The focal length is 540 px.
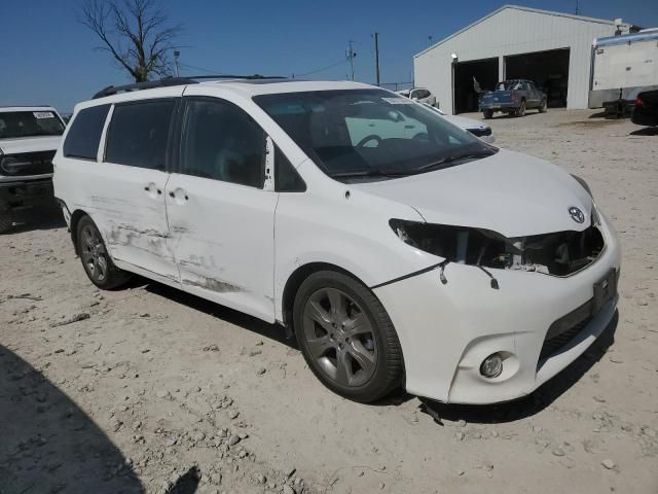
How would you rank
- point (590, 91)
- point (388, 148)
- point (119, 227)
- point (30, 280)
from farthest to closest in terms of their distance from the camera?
1. point (590, 91)
2. point (30, 280)
3. point (119, 227)
4. point (388, 148)

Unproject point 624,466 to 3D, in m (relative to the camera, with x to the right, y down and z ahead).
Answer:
(1.34, 0.99, 2.43)

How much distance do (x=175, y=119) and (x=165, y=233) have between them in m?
0.82

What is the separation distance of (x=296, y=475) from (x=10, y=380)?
2.28 m

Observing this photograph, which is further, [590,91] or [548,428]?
[590,91]

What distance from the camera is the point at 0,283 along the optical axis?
5816mm

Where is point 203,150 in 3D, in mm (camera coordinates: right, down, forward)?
(-855, -653, 3645)

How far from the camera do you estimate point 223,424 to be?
298 cm

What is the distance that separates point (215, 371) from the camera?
11.7 ft

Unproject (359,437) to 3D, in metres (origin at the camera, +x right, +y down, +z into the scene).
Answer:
(0.16, 0.99, 2.77)

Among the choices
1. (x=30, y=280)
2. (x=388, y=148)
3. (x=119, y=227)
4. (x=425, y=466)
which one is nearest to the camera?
(x=425, y=466)

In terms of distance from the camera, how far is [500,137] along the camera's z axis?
17734 millimetres

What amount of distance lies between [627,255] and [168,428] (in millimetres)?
4249

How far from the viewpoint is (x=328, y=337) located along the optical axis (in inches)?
119

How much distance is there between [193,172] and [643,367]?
122 inches

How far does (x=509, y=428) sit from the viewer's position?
9.04 feet

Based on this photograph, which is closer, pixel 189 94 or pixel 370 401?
pixel 370 401

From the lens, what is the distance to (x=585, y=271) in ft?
9.15

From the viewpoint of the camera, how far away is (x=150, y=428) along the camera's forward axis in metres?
2.99

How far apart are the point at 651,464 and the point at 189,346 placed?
9.57 feet

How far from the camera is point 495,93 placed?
26.3 m

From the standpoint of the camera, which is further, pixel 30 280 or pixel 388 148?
pixel 30 280

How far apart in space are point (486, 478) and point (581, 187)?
1.94m
